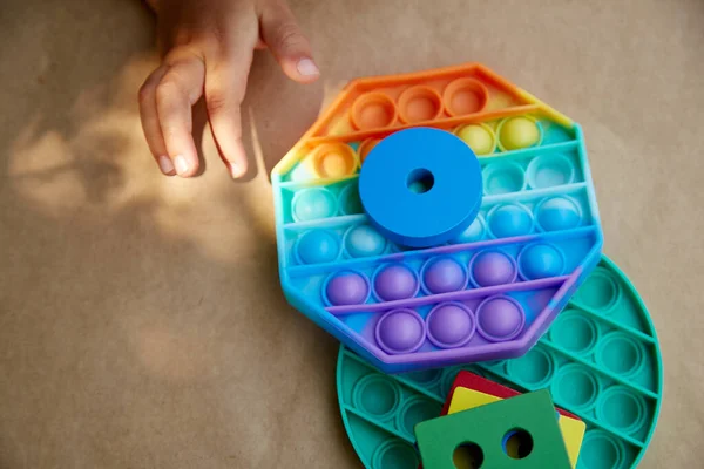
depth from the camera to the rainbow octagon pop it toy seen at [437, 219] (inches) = 15.2
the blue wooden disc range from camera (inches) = 15.9
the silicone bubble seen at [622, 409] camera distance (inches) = 15.5
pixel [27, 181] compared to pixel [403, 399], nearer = pixel [403, 399]
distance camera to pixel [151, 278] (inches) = 17.5
